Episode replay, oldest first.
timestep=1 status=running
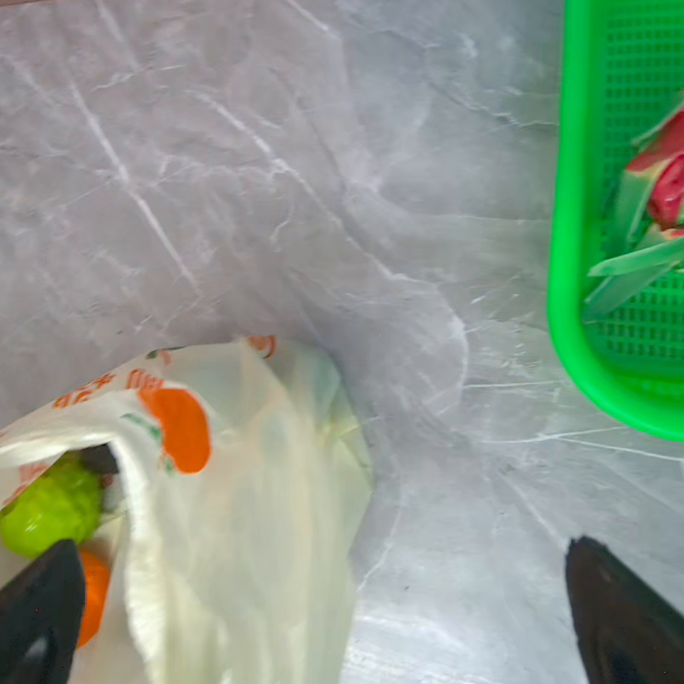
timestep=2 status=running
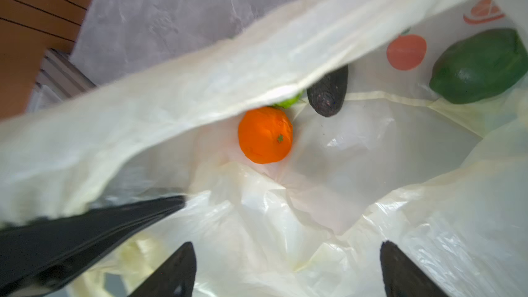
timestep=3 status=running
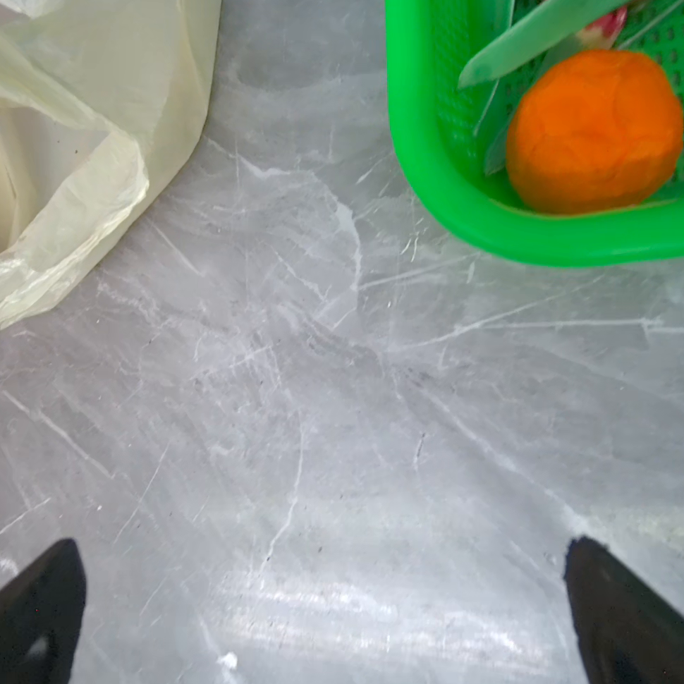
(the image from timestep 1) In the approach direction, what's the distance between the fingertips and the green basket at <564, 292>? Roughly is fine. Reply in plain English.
Looks like 179 millimeters.
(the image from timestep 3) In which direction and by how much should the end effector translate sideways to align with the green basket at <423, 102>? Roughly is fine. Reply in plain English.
About 39 millimeters to the right.
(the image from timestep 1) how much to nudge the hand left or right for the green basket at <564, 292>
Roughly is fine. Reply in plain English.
For the green basket at <564, 292>: 136 millimeters to the right.
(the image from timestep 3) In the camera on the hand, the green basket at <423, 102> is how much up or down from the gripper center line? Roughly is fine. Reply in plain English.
About 66 millimeters up.
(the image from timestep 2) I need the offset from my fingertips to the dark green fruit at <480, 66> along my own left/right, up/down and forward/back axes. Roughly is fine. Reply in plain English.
The dark green fruit at <480, 66> is 178 millimeters to the right, 53 millimeters up and 135 millimeters forward.
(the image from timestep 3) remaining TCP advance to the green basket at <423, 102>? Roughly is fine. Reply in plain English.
Roughly 139 millimeters.
